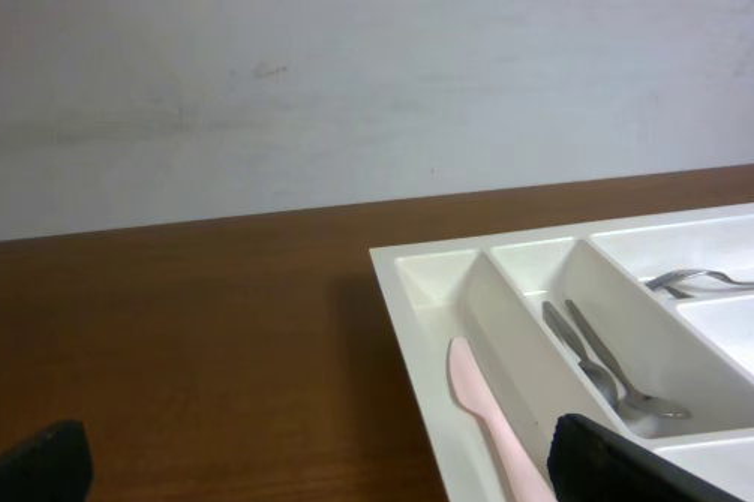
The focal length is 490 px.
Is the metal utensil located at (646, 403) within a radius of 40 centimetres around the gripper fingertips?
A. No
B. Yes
B
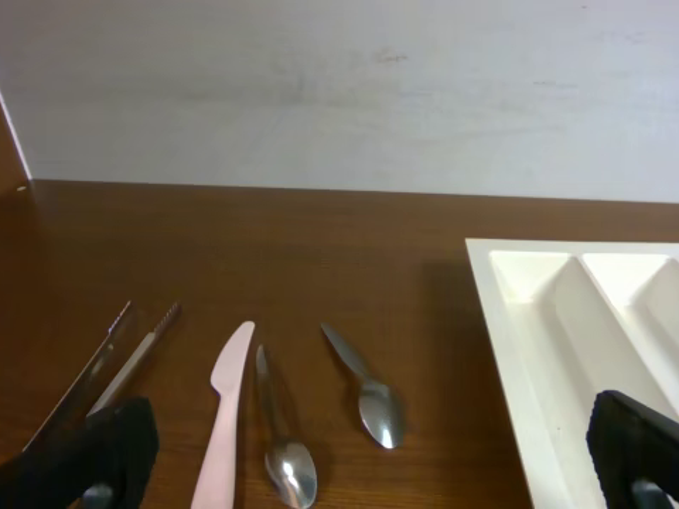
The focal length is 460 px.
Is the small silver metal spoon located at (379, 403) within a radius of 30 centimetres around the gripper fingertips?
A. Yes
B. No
A
